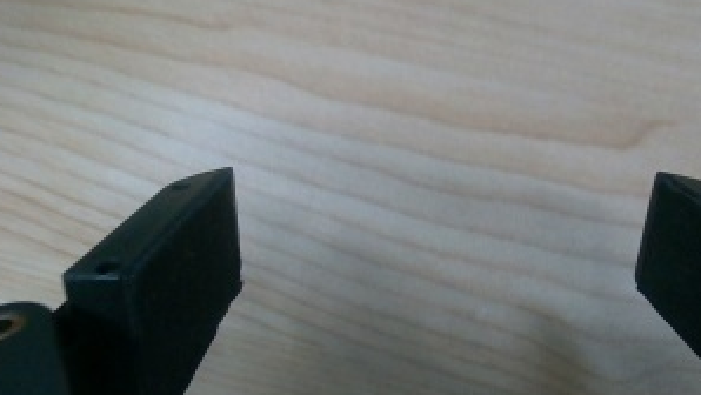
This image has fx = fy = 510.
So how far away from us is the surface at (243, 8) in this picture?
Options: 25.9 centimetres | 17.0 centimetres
17.0 centimetres
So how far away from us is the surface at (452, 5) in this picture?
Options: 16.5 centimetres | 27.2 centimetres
16.5 centimetres
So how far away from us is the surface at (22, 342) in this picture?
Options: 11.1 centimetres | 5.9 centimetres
5.9 centimetres
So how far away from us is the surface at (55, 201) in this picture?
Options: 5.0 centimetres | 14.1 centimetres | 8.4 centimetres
14.1 centimetres
